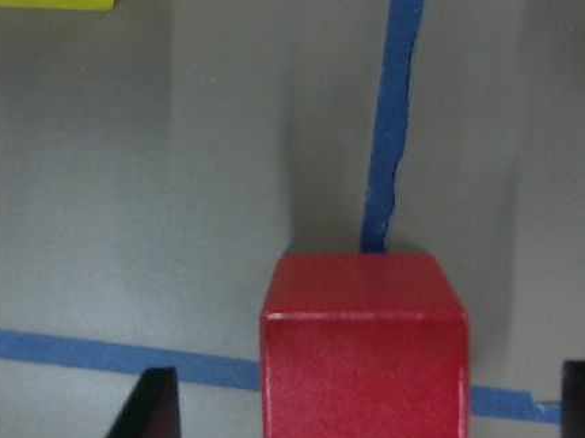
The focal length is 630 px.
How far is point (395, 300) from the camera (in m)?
0.15
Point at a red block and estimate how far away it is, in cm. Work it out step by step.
Pixel: (365, 360)
Endpoints: (262, 365), (468, 365)
Apparent span = 468 - 262 = 206 px
Physical span: about 4.8 cm
Distance from the camera = focal length * physical span / apparent span = 630 * 4.8 / 206 = 14.7 cm
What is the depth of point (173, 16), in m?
0.19
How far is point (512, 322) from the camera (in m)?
0.20
